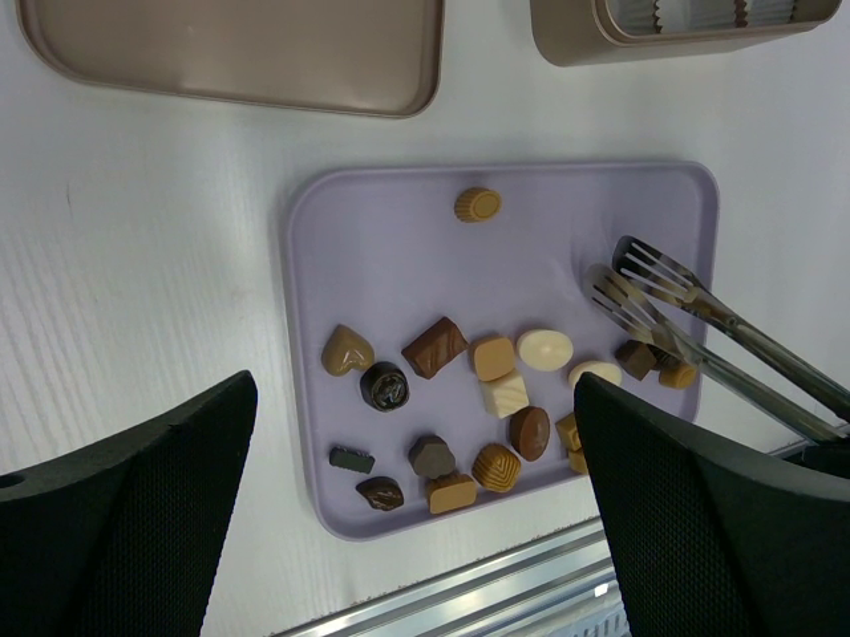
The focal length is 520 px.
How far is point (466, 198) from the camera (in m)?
0.30
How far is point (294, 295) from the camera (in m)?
0.28
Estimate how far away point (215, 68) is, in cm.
24.2
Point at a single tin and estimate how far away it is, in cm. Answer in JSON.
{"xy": [571, 40], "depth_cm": 28.0}
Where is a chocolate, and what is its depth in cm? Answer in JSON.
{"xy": [433, 345], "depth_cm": 30.4}
